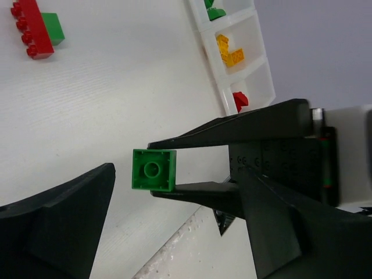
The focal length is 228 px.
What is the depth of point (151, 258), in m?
0.44
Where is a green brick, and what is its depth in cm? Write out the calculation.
Location: (154, 170)
Edge pixels: (132, 169), (175, 171)
Span in pixels = √((175 - 132)² + (171 - 169)²) = 43 px
Real span ≈ 3.6 cm
Depth = focal length · real span / span in pixels = 228 · 3.6 / 43 = 19.1 cm
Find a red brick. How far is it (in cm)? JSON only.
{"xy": [239, 100], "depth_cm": 61.2}
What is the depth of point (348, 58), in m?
0.58
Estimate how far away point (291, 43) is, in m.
0.64
